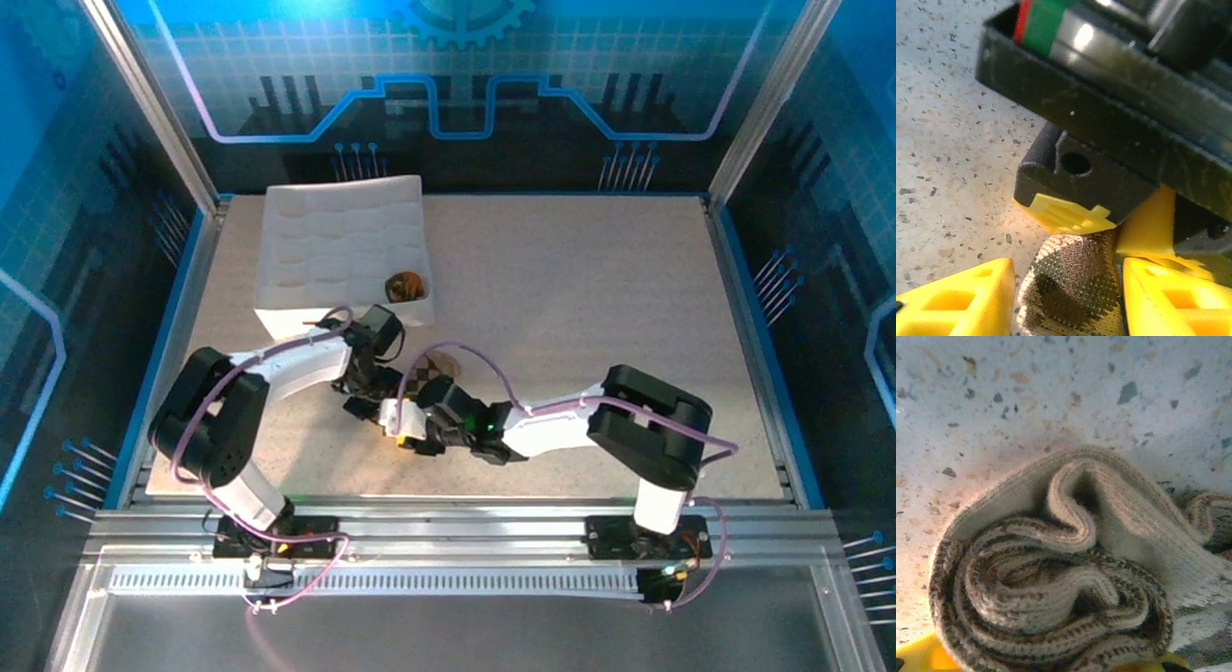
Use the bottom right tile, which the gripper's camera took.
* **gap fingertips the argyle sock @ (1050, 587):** 3.7 centimeters
